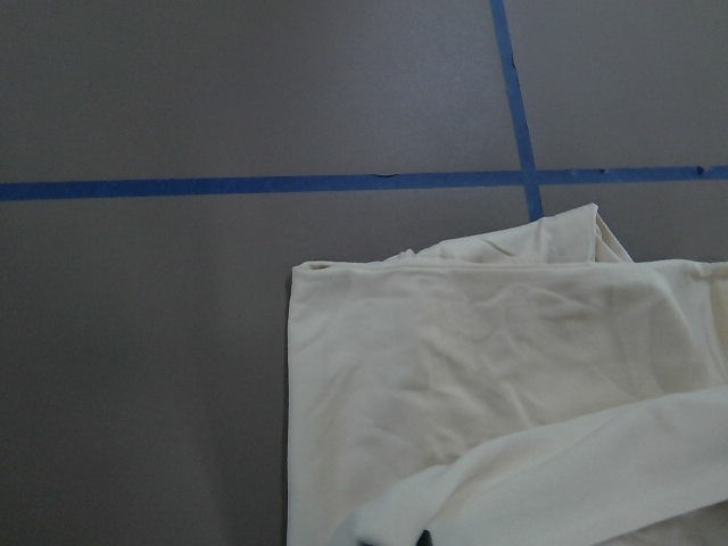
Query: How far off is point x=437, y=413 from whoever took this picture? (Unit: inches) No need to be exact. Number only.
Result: 11
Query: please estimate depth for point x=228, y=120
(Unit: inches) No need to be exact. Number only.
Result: 13
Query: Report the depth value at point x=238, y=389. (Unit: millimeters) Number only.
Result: 285
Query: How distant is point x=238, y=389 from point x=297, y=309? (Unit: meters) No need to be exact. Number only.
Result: 0.05
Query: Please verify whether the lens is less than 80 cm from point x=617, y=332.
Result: Yes
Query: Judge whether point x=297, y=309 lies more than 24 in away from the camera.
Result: No
